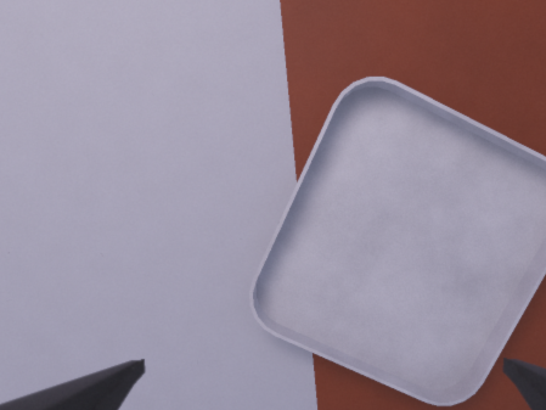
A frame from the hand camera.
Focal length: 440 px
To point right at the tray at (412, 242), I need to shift 0.055 meters right and 0.011 meters up.
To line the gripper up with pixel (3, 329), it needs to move 0.200 meters left.
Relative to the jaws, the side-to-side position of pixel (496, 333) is 0.107 meters right.
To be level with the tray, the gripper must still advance 0.150 meters.
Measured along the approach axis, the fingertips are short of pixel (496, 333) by 0.146 meters.
